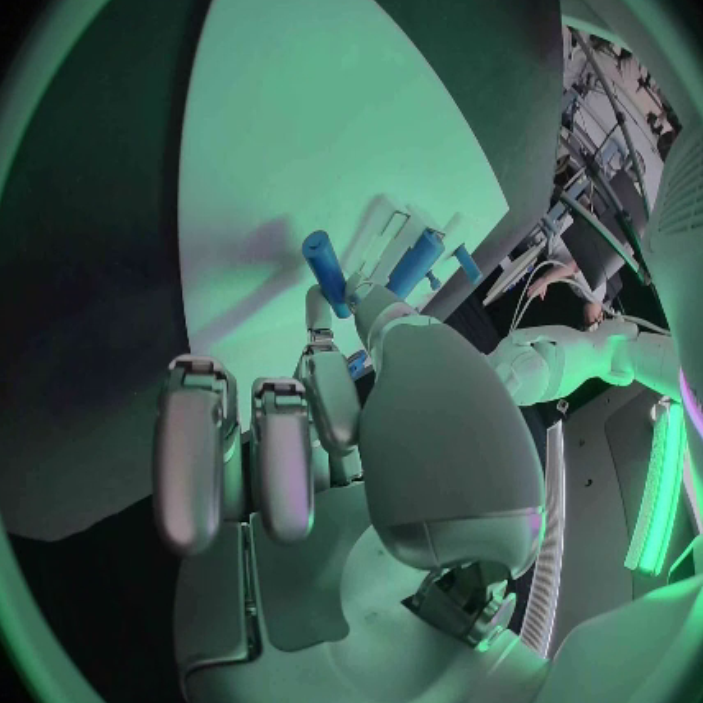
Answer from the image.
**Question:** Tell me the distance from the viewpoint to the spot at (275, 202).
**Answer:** That's 9.2 cm.

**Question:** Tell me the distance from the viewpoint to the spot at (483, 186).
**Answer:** That's 17.7 cm.

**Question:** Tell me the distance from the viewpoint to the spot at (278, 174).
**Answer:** That's 8.2 cm.

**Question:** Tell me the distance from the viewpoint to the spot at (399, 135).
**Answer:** That's 9.6 cm.

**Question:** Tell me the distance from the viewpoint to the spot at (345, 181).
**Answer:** That's 10.4 cm.

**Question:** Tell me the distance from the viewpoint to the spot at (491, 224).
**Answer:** That's 26.9 cm.

